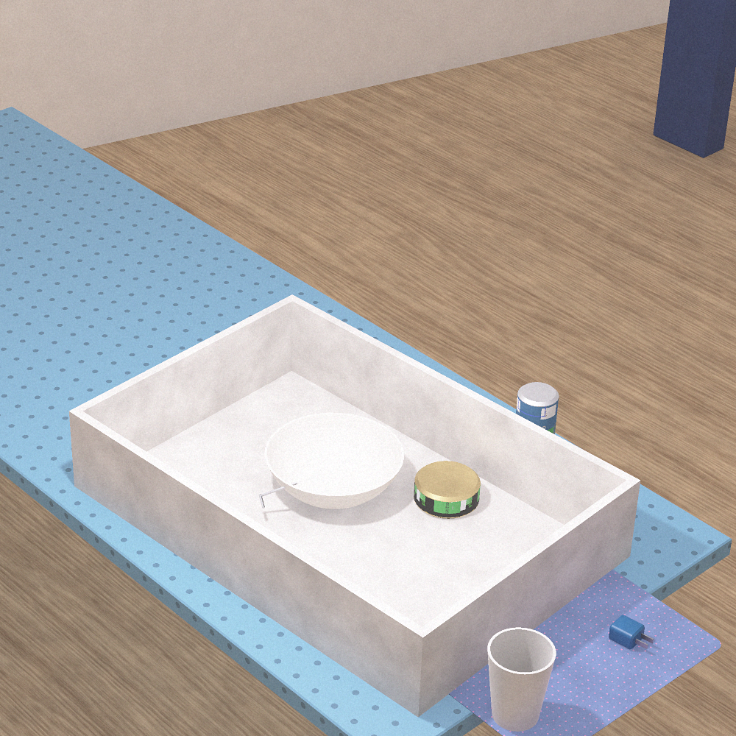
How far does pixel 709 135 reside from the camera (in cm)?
456.6

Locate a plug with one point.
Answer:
(628, 633)

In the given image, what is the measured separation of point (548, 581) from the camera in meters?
2.251

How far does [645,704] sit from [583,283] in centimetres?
128.5

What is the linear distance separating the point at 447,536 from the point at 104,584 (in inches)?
39.61

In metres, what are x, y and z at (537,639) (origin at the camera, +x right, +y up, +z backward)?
(0.189, -0.303, -2.125)

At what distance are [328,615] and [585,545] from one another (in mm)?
329

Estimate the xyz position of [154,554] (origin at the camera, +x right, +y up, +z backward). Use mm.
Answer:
(-266, -232, -2367)

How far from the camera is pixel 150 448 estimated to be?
2542 mm

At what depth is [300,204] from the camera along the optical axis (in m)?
4.355

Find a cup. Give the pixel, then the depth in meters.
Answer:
(519, 676), 2.069 meters

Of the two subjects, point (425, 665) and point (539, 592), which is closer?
point (425, 665)

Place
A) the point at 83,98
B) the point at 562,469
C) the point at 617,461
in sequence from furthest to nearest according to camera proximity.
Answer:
the point at 83,98
the point at 617,461
the point at 562,469

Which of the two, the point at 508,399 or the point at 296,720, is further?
the point at 508,399

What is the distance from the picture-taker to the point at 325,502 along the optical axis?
2.395m

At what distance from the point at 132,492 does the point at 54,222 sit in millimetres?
793

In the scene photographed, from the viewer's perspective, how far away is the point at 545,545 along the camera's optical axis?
2.215 meters

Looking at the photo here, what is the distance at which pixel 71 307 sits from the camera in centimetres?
283.6

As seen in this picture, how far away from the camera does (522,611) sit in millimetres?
2231
